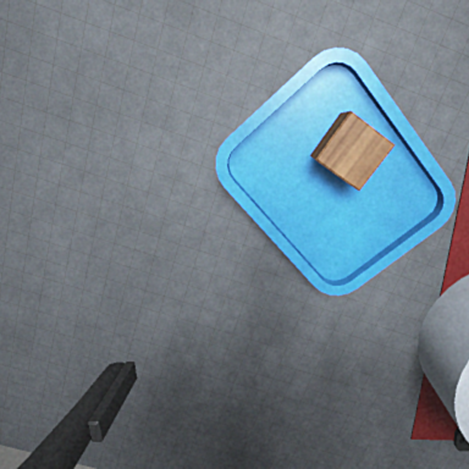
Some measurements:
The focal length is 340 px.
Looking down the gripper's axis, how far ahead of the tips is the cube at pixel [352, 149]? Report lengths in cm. 9.1 centimeters
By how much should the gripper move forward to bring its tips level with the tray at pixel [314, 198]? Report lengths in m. 0.118 meters
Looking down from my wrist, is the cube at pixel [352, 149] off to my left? no
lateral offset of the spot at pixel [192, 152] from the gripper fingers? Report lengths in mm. left: 59 millimeters
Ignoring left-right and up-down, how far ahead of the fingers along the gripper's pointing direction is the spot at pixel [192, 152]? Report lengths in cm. 12.0 centimeters
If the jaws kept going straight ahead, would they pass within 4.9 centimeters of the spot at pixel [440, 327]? no
